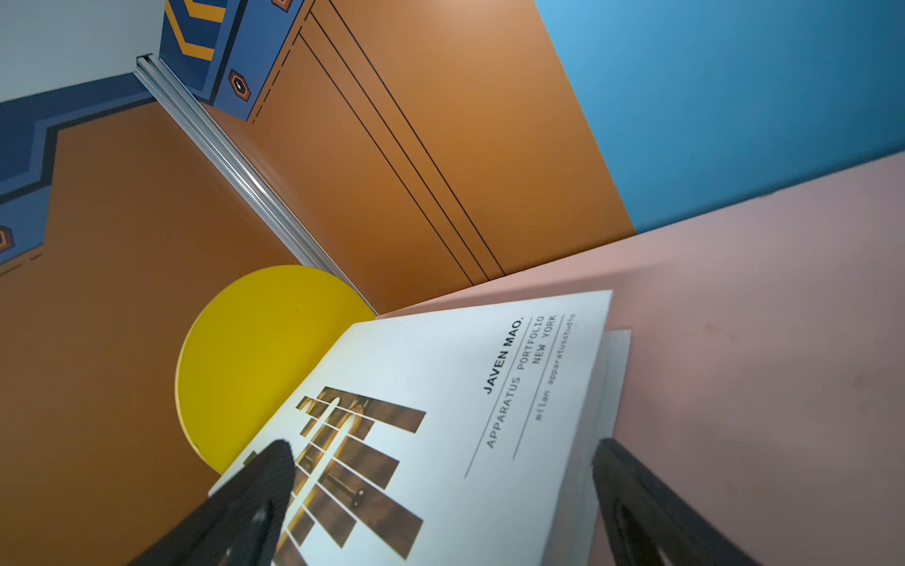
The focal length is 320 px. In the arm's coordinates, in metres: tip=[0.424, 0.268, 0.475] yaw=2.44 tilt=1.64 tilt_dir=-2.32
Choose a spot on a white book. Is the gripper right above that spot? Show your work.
White book: pixel (444, 423)
Spot straight below the gripper: (511, 537)
Gap right in the picture: about -0.023 m
Gap up in the picture: about 0.055 m
Picture right, in the arm's axes = (cos(yaw), sin(yaw)) = (cos(2.44), sin(2.44)) = (-0.764, 0.645)
Picture up, in the arm's axes = (-sin(yaw), cos(yaw)) = (-0.645, -0.764)
Move = gap right * picture right + gap up * picture up = -0.023 * (-0.764, 0.645) + 0.055 * (-0.645, -0.764) = (-0.018, -0.057) m
Goal = tip + move = (0.424, 0.268) + (-0.018, -0.057) = (0.406, 0.211) m
Distance to move = sqrt((-0.018)^2 + (-0.057)^2) = 0.060 m
Lined up (within 0.02 m)? 0.060 >= 0.02, so no
